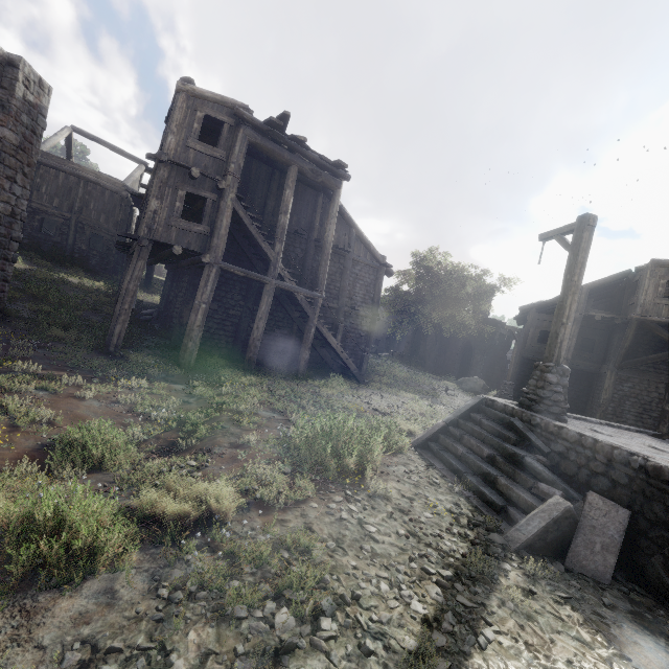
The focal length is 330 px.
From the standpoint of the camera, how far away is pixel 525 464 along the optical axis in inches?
236

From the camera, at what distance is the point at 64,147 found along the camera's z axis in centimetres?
5597

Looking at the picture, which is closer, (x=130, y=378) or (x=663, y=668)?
(x=663, y=668)

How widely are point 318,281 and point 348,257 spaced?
3.91m

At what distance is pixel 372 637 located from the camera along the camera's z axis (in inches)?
108

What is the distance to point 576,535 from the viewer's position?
4.64 m

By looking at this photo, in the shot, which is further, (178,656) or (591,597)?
(591,597)

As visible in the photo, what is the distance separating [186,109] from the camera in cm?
1151

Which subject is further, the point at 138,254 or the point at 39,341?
the point at 138,254

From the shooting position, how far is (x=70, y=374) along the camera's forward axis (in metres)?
8.49

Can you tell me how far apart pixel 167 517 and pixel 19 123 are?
12572mm

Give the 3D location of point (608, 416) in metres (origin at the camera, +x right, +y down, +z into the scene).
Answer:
(15.34, 4.59, 18.70)

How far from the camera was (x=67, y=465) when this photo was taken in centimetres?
486

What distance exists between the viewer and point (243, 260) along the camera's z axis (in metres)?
15.1

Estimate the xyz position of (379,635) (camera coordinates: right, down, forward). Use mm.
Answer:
(379, 2504, 2787)

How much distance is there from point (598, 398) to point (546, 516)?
64.5 ft

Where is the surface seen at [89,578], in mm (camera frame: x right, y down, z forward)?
(-1989, 1981, 2715)

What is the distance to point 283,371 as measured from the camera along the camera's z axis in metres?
14.9

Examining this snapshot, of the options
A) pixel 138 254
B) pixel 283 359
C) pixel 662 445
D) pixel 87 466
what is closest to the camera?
pixel 87 466

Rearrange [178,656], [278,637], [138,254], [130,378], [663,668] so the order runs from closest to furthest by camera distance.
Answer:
[178,656], [278,637], [663,668], [130,378], [138,254]

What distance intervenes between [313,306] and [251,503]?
1091 centimetres

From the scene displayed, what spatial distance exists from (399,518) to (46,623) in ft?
12.6

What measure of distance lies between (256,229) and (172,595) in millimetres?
12238
